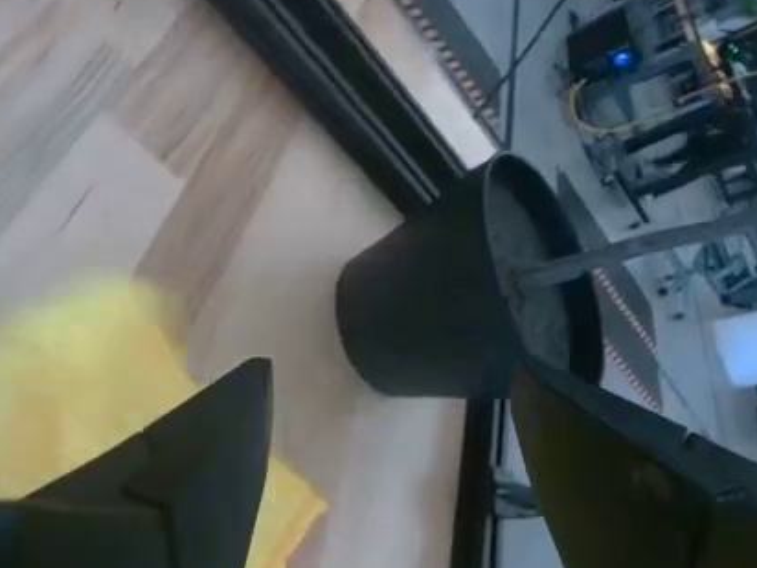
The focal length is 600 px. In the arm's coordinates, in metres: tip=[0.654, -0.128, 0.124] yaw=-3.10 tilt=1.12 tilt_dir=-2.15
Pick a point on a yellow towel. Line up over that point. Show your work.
Yellow towel: pixel (70, 375)
Spot straight below the gripper: (52, 457)
Offset right in the image ≈ 0.001 m
Offset up in the image ≈ 0.027 m
Image right, in the arm's axes = (cos(yaw), sin(yaw)) = (cos(-3.10), sin(-3.10)) = (-0.999, -0.042)
Image up, in the arm's axes = (-sin(yaw), cos(yaw)) = (0.042, -0.999)
Move = offset right × image right + offset up × image up = 0.001 × (-0.999, -0.042) + 0.027 × (0.042, -0.999) = (0.000, -0.027) m
New position = tip + move = (0.654, -0.128) + (0.000, -0.027) = (0.654, -0.155) m
Length of the move = √(0.000² + (-0.027)²) = 0.027 m
Lined up before moving (within 0.02 m)? 0.027 ≥ 0.02, so no
